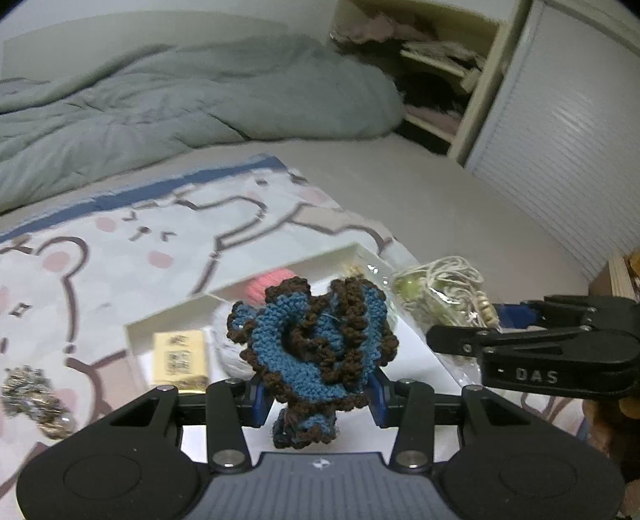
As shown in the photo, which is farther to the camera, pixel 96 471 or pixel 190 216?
pixel 190 216

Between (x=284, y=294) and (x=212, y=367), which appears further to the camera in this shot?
(x=212, y=367)

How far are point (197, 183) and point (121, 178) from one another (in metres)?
0.201

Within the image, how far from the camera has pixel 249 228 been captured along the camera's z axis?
1.577 feet

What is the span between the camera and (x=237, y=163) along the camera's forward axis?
2.187ft

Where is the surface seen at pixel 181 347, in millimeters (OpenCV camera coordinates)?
(-135, 82, 268)

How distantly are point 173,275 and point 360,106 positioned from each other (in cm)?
90.1

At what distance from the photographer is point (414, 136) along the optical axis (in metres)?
1.149

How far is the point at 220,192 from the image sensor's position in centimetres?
53.3

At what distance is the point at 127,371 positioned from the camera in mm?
257

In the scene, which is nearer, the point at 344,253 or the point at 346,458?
the point at 346,458

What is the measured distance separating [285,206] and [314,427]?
46.2cm

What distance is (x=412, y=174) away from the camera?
86.7 centimetres

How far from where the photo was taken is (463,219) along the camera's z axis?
736mm

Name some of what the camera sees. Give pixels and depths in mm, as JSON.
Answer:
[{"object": "shallow white cardboard tray", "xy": [242, 284], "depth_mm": 327}, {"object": "yellow printed card", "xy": [180, 356], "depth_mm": 260}]

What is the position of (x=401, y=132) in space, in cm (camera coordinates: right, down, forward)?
(33.3, -53.7, 117.6)

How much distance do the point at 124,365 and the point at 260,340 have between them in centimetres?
24.1

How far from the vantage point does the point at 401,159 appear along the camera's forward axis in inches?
37.19
